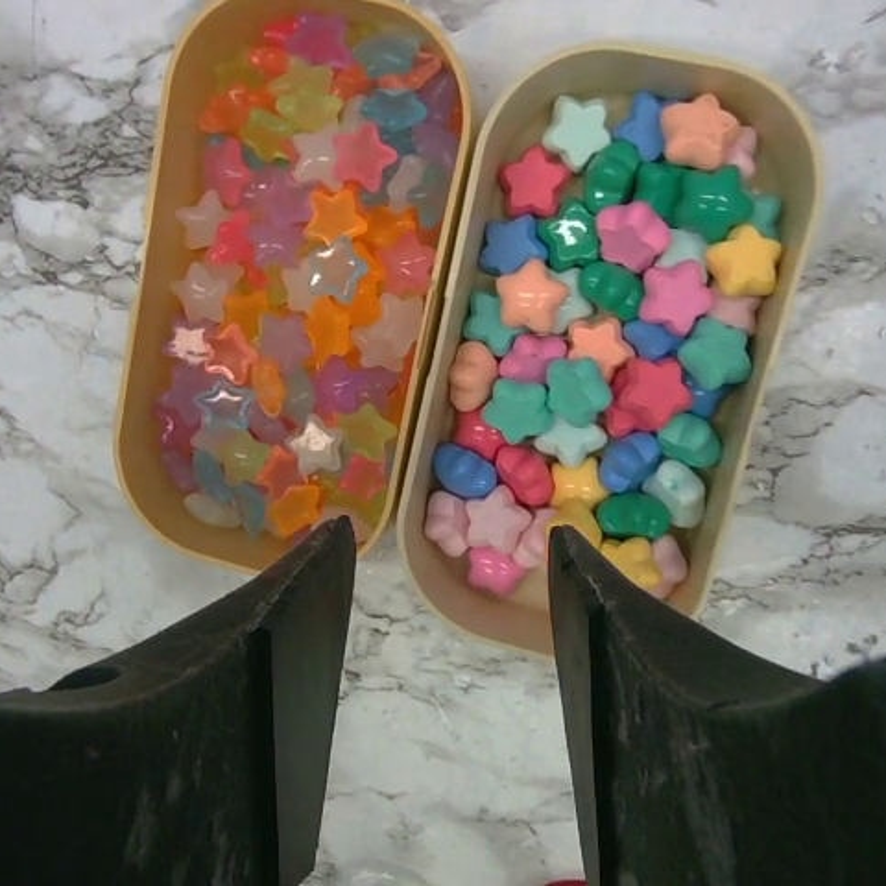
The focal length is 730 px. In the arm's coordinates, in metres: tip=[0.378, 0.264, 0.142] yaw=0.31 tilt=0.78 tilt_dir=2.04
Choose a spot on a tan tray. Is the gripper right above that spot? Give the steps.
Tan tray: at (608, 72)
Spot straight below the gripper: (507, 475)
Offset right in the picture ≈ 0.034 m
Offset up in the picture ≈ 0.127 m
Picture right, in the arm's axes = (cos(yaw), sin(yaw)) = (cos(0.31), sin(0.31)) = (0.952, 0.305)
Picture up, in the arm's axes = (-sin(yaw), cos(yaw)) = (-0.305, 0.952)
Move = offset right * picture right + offset up * picture up = 0.034 * (0.952, 0.305) + 0.127 * (-0.305, 0.952) = (-0.006, 0.131) m
Target = tip + move = (0.378, 0.264) + (-0.006, 0.131) = (0.372, 0.395) m
Length of the move = sqrt((-0.006)^2 + 0.131^2) = 0.131 m
Lined up (within 0.02 m)? 0.131 >= 0.02, so no
